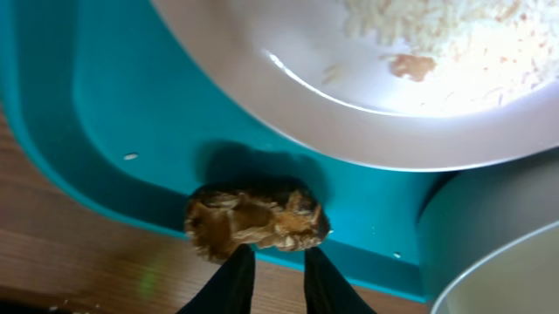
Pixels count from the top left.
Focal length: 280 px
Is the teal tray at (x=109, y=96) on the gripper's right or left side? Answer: left
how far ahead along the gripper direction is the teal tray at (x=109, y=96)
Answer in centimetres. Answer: roughly 3.8 centimetres
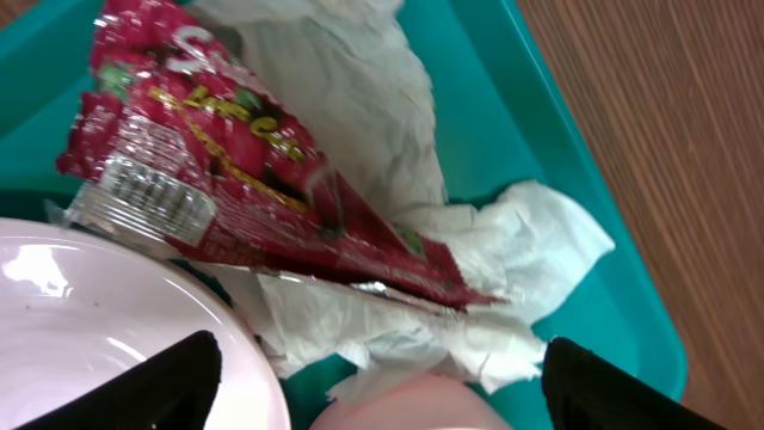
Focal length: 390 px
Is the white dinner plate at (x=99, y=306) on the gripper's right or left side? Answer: left
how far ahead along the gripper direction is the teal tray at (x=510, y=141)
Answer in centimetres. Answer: roughly 8.7 centimetres
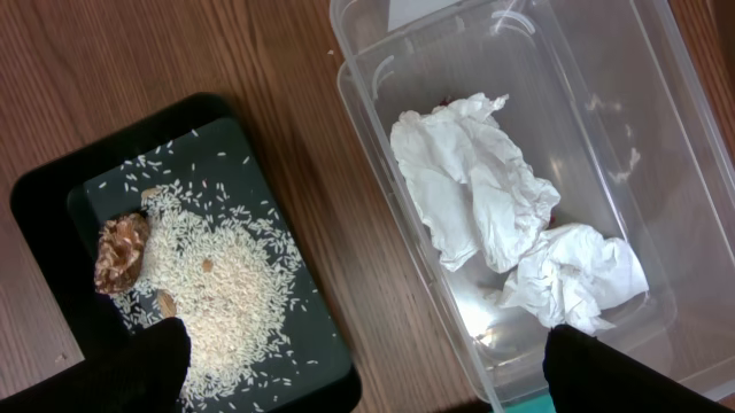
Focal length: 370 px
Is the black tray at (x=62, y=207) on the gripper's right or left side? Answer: left
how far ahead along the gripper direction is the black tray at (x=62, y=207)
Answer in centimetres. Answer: roughly 20.9 centimetres
